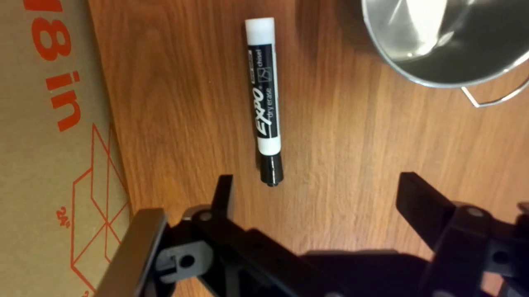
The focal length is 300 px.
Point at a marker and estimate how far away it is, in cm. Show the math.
Location: (265, 99)
Endpoints: (259, 18), (273, 186)
Apparent span = sqrt((273 - 259)^2 + (186 - 18)^2) = 169 px
Real span: about 11.7 cm
Depth = focal length * real span / apparent span = 300 * 11.7 / 169 = 20.8 cm
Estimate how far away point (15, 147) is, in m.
0.155
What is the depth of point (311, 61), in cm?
20.9
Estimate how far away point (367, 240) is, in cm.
27.0
